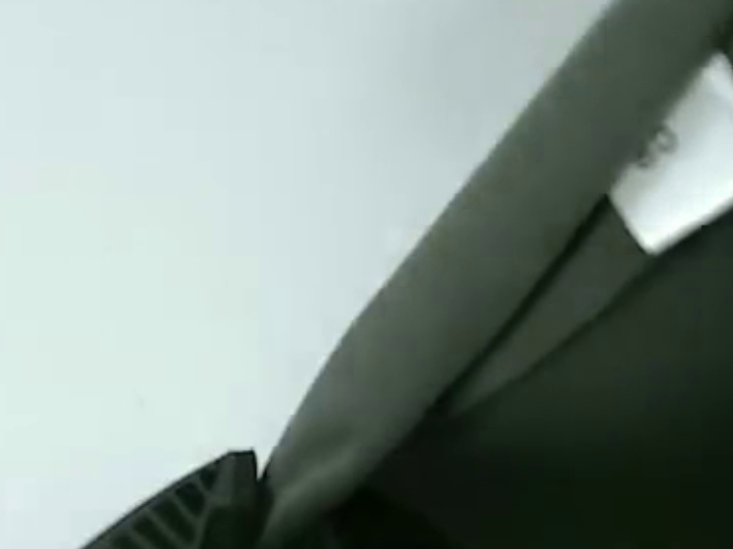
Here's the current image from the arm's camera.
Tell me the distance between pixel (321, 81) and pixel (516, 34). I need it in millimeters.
76
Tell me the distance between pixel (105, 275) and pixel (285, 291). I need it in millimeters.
73
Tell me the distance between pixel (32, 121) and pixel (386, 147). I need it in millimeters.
130
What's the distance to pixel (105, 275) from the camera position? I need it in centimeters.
34.0
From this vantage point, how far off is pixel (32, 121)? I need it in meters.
0.300
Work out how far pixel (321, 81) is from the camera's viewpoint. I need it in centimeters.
32.6
